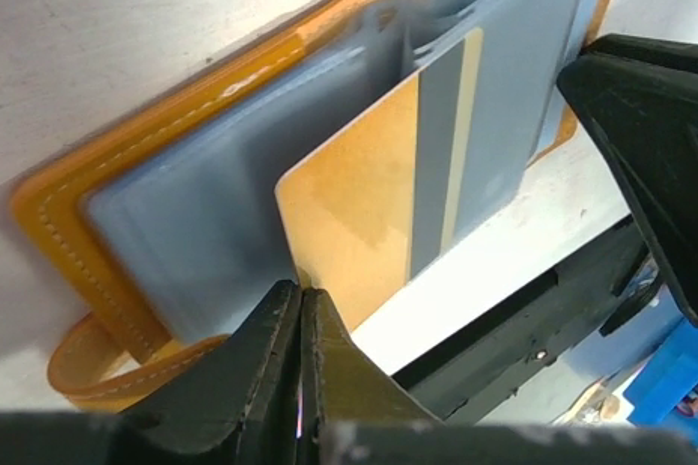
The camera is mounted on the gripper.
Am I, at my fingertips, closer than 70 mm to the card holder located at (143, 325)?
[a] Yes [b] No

a

